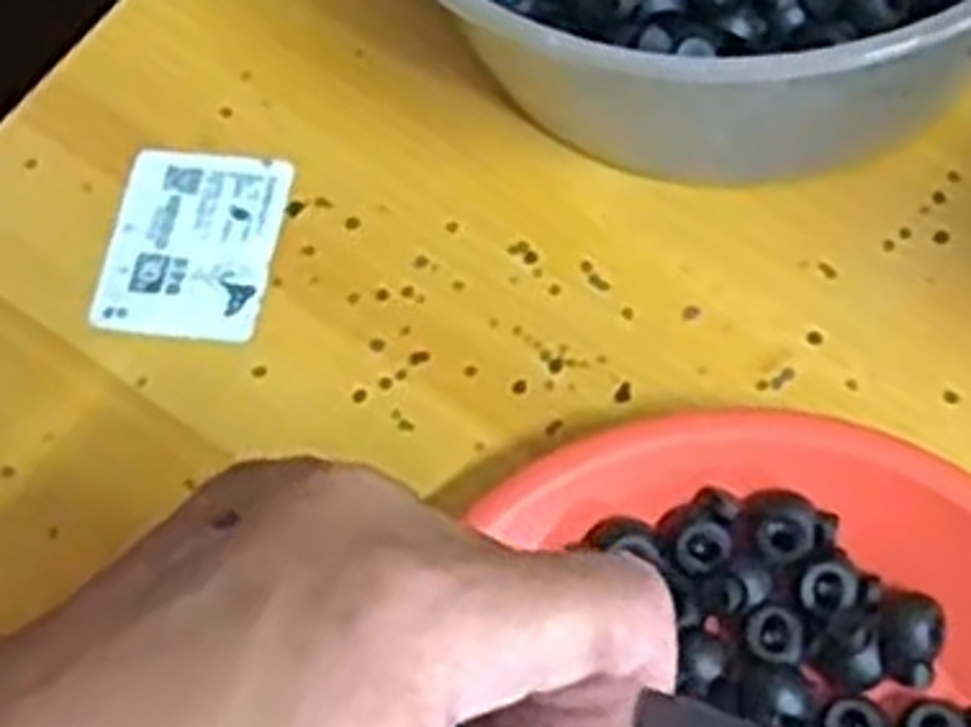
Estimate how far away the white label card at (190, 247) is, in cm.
48.4
